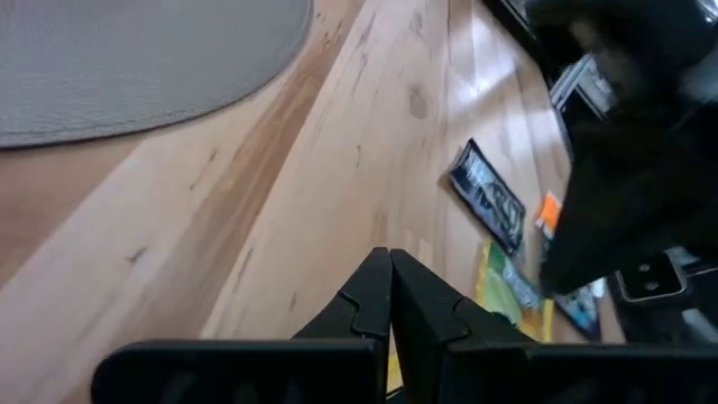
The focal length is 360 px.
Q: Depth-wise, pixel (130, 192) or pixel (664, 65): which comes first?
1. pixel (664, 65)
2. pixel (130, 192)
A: 2. pixel (130, 192)
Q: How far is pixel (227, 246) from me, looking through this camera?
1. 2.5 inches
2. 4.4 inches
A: 2. 4.4 inches
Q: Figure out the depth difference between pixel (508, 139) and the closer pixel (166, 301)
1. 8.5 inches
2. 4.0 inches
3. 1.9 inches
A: 1. 8.5 inches
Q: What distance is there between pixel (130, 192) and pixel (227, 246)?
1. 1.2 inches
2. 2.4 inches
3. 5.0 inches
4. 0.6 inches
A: 1. 1.2 inches
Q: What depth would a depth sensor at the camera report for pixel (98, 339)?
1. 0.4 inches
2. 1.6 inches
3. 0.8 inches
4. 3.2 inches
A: 4. 3.2 inches
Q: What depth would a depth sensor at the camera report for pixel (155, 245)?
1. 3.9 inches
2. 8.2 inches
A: 1. 3.9 inches
